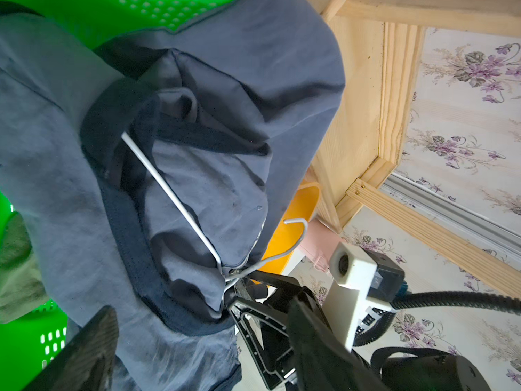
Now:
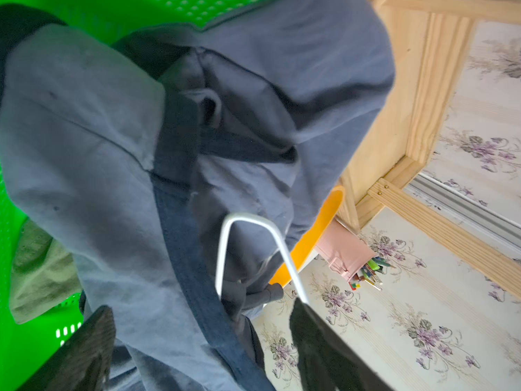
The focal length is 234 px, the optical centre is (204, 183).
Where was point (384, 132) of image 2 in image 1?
[356, 134]
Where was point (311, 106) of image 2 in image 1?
[277, 102]
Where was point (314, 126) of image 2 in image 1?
[281, 119]
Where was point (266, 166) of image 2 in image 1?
[240, 157]
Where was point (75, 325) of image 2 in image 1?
[61, 330]
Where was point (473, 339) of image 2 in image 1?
[453, 329]
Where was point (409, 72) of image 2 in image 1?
[372, 78]
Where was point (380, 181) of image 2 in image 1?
[357, 182]
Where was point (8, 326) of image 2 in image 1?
out of view
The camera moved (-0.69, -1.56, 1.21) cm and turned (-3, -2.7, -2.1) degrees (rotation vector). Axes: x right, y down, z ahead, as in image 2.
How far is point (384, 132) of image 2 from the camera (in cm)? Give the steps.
Match in image 1: (356, 134)
Lens distortion: small
With the camera's turn undone = (356, 134) rotated by (3, 2.7, 2.1) degrees = (376, 125)
Shift in x = 376 - 384 = -8 px, too small to triangulate
Estimated depth: about 45.1 cm
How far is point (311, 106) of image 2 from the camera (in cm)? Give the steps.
Match in image 1: (277, 102)
Lens distortion: small
With the camera's turn undone = (277, 102) rotated by (3, 2.7, 2.1) degrees = (294, 90)
Shift in x = 294 - 311 = -17 px
Pixels from centre = 294 - 204 = 90 px
Depth = (focal length * move right - pixels from centre * move ahead) / shift = (234 * (-0.69) - 90 * 1.21) / (-17) = (-161.46 - 108.9) / (-17) = -270.36 / (-17) = 15.9 cm
